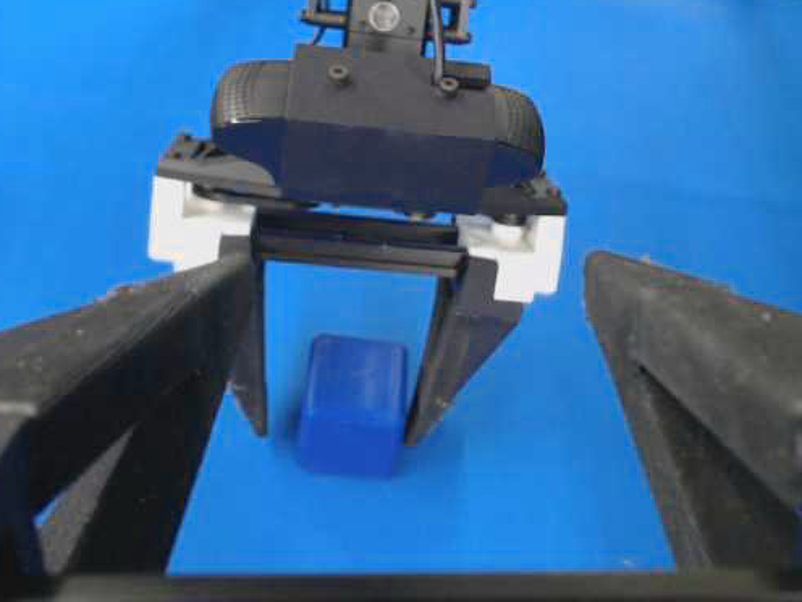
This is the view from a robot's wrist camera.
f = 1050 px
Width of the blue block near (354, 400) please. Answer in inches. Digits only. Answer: 1.5
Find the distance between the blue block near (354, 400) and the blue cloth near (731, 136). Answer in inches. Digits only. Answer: 13.3
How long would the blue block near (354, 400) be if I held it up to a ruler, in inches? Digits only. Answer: 2.1
